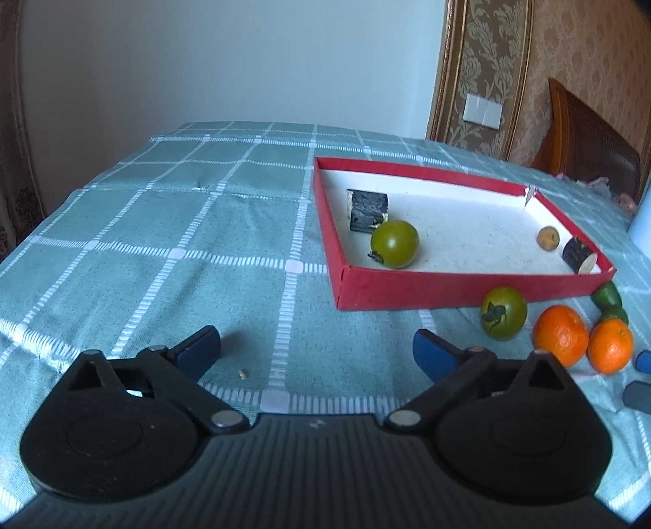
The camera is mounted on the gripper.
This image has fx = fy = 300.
[request] Out of the red tray located at (x=447, y=285) and the green tomato located at (x=394, y=243), which one is the farther away?
a) the red tray b) the green tomato
[reply] b) the green tomato
[request] what depth is the small brown fruit located at (x=547, y=237) at
a) 771mm b) 268mm c) 454mm
[reply] b) 268mm
[request] camera to the teal checked cloth located at (x=183, y=227) distance pls
a) 125mm b) 244mm
[reply] b) 244mm
[request] Say which is nearer to the lens: the point at (x=95, y=365) or the point at (x=70, y=138).
a) the point at (x=95, y=365) b) the point at (x=70, y=138)
[reply] a) the point at (x=95, y=365)
[request] Find the distance between the point at (x=258, y=182) and the camera.
a) 1917mm b) 1069mm c) 596mm d) 333mm
[reply] d) 333mm
[request] Report the depth value at the point at (x=493, y=313).
a) 75mm b) 164mm c) 34mm
[reply] b) 164mm
[request] Compare the depth of the point at (x=257, y=159) and the point at (x=375, y=187); which is closer to the camera?
a) the point at (x=375, y=187) b) the point at (x=257, y=159)
[reply] a) the point at (x=375, y=187)
[request] Estimate, in the real 3D scene, the distance from the point at (x=258, y=182) to the red tray located at (x=447, y=285).
a) 119mm b) 238mm c) 168mm
[reply] b) 238mm
